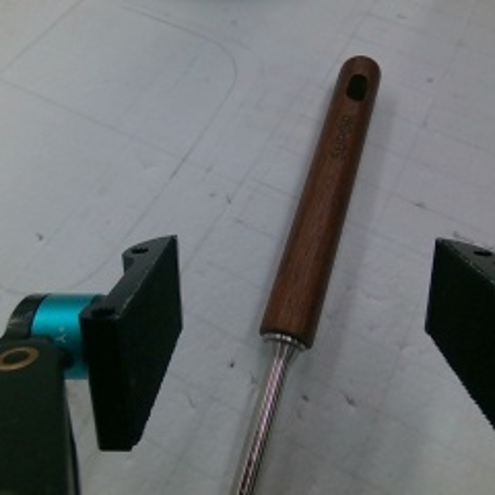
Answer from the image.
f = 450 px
**Question:** In a NumPy image array indexed as img[row, col] with row 0 at the top, is the row index of the shaft smaller than that of the handle? Answer in JSON.
**Answer:** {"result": "no"}

**Question:** If air were blown at the handle from the photo's middle outward, which way would the handle be pushed, right or left? Answer in JSON.
**Answer:** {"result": "right"}

**Question:** If arms enter from the left and right edges of the photo and the nearer arm always does the grasp, should the right arm take the handle? Answer in JSON.
**Answer:** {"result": "yes"}

